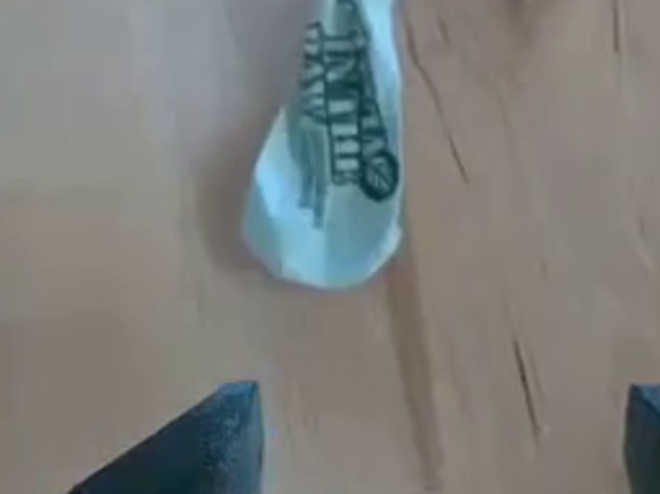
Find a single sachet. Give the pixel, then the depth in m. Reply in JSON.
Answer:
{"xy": [330, 171], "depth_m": 0.144}

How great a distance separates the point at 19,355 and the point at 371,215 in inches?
2.56

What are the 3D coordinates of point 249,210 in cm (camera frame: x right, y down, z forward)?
(-1.3, -0.6, 14.5)

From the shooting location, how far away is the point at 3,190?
146 millimetres

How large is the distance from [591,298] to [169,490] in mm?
98

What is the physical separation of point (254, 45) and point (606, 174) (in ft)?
0.219

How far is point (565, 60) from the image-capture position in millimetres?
150

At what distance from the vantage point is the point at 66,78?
146mm

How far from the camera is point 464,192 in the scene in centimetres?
15.0

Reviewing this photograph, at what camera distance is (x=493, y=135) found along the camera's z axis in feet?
0.491

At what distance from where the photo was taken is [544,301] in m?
0.151

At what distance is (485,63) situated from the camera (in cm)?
14.9

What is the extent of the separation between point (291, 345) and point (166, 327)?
0.071ft

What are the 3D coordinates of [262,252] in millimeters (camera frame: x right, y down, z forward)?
(-11, 1, 146)

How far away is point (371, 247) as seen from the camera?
0.144 meters
